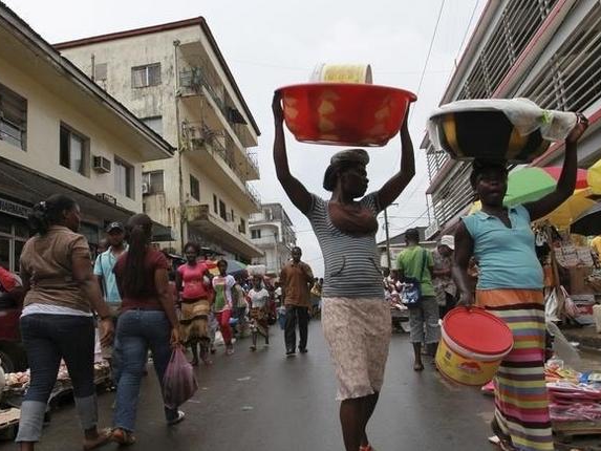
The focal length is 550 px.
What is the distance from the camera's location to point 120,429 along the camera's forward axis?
4313mm

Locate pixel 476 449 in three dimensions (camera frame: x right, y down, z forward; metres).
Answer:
(1.25, 1.58, 3.80)

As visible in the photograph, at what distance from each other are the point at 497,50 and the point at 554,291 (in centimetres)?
949

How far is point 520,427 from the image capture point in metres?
2.93

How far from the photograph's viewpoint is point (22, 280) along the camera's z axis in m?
4.20

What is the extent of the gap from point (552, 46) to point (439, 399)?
374 inches

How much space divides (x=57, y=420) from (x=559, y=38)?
37.6ft

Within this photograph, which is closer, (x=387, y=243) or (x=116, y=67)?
(x=116, y=67)

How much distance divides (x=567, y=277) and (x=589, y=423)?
25.8ft

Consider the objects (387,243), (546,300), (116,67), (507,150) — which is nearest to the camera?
(507,150)

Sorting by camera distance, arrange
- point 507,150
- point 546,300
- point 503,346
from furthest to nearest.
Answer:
point 546,300, point 507,150, point 503,346

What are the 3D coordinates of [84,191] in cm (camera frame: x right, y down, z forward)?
(-613, -97, 1604)

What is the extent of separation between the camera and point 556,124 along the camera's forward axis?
314cm

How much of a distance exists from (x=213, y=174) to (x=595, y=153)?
23209 mm

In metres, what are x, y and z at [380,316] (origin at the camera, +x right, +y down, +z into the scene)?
(0.48, 0.55, 3.27)

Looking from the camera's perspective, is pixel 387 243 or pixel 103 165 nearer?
pixel 103 165

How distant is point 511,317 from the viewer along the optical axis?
2.96 metres

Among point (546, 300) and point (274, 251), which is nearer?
point (546, 300)

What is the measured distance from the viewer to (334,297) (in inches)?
128

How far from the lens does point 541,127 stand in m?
3.10

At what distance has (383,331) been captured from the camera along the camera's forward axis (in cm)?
328

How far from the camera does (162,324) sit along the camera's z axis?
4.66m

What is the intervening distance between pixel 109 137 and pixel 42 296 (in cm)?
1654
